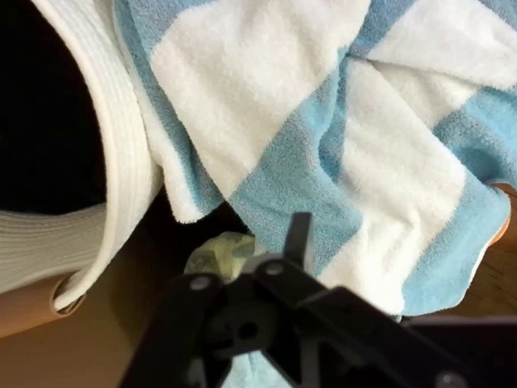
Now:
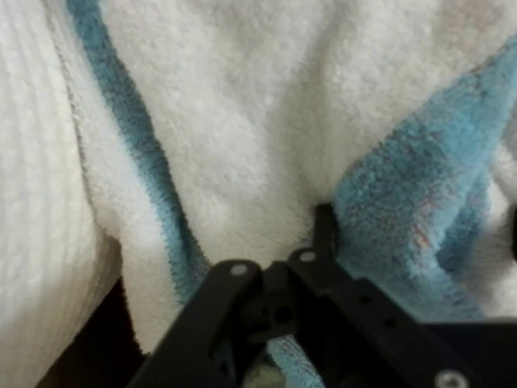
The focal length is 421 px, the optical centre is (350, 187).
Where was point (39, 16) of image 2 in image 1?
[126, 71]
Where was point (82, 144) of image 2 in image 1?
[147, 126]
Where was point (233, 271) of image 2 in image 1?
on the gripper
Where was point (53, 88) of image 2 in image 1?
[134, 102]
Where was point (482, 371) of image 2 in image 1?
on the gripper
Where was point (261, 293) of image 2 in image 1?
on the gripper
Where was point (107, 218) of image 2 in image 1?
[159, 160]
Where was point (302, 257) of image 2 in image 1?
on the gripper
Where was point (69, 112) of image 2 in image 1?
[140, 112]
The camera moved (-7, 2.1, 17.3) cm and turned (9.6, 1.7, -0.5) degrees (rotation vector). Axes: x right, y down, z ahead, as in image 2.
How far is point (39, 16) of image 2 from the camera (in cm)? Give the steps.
Same point in image 1: (126, 71)
Lens distortion: small
Corrected for the turn = (126, 71) rotated by (-9.6, -1.7, 0.5) degrees = (118, 141)
Parallax in y = 141 - 16 = 125 px
Pixels from centre = 141 - 187 = -46 px
Depth = (focal length * move down - pixels from centre * move ahead) / parallax = (421 * 2.1 - (-46) * 17.3) / 125 = (884.1 - (-795.8)) / 125 = 1679.9 / 125 = 13.4 cm
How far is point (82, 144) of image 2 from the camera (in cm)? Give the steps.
Same point in image 1: (147, 126)
Lens distortion: small
Corrected for the turn = (147, 126) rotated by (-9.6, -1.7, 0.5) degrees = (134, 195)
Parallax in x = 134 - 82 = 52 px
Pixels from centre = 134 - 350 = -216 px
Depth = (focal length * move right - pixels from centre * move ahead) / parallax = (421 * (-7) - (-216) * 17.3) / 52 = (-2947 - (-3736.8)) / 52 = 789.8 / 52 = 15.2 cm
